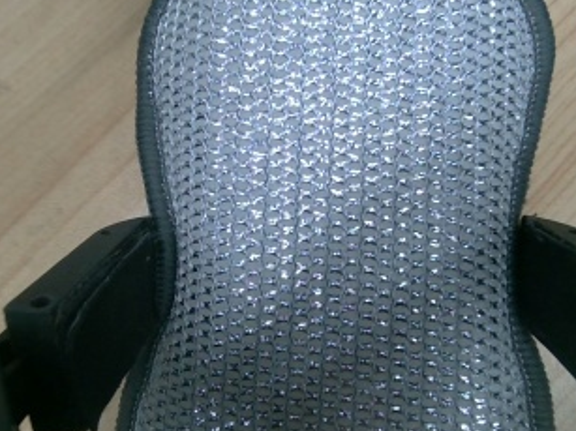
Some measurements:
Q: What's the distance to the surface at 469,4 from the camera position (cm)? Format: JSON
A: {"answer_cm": 8}
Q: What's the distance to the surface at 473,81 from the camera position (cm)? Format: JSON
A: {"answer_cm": 8}
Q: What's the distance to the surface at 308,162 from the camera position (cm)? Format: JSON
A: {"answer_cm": 8}
